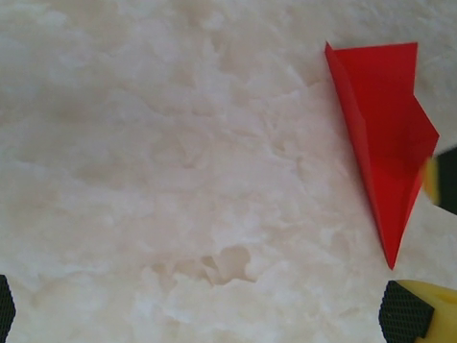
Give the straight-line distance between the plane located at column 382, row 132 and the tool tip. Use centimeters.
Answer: 33.0 centimeters
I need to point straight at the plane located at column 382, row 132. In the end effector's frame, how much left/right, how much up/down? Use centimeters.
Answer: 18.0 centimeters to the right, 6.4 centimeters down
